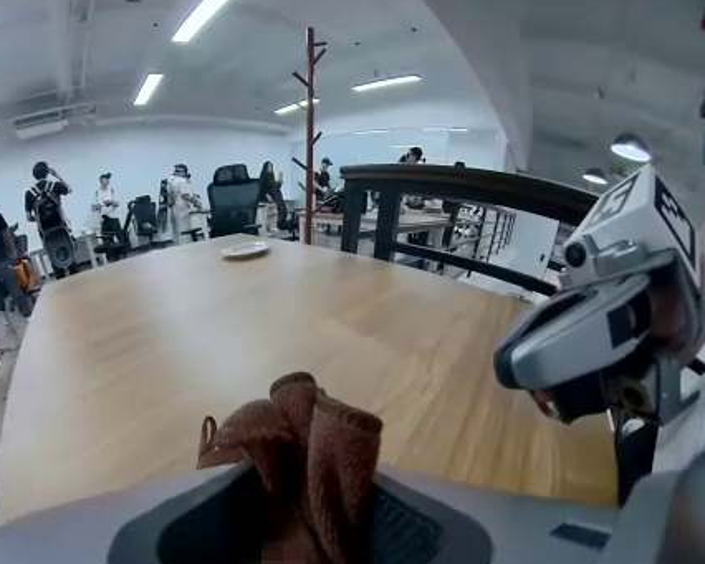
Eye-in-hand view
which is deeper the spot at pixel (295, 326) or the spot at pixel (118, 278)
the spot at pixel (118, 278)

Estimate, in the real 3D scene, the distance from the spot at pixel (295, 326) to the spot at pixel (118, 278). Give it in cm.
55.0 centimeters

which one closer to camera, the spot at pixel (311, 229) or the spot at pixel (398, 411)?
the spot at pixel (398, 411)

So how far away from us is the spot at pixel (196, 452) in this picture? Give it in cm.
13.1 centimeters

